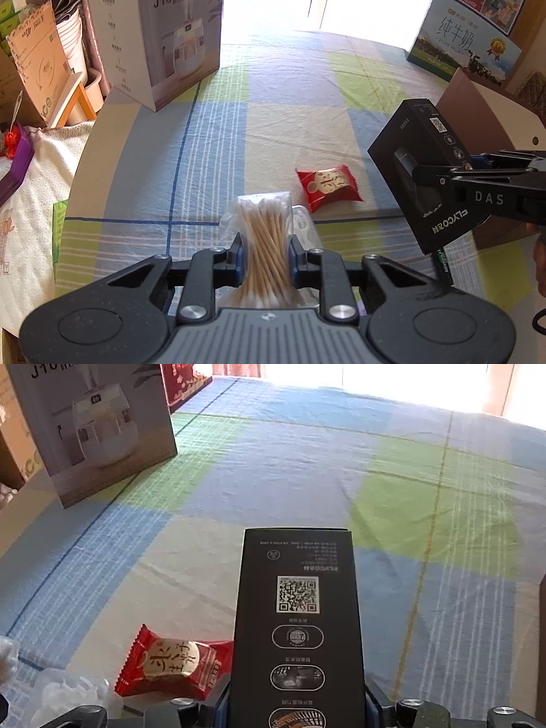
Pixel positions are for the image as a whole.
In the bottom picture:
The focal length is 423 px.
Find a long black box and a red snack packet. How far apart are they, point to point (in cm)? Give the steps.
Long black box: pixel (300, 643), depth ~ 13.0 cm
Red snack packet: pixel (173, 660), depth ~ 23.9 cm
Difference across the image ~ 7.8 cm
Depth difference = 23.9 - 13.0 = 10.9 cm
Straight-line distance = sqrt(difference across the image**2 + depth difference**2) = sqrt(7.8**2 + 10.9**2) = 13.4 cm
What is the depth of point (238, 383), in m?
0.54
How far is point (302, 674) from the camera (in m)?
0.12
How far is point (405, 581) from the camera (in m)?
0.31
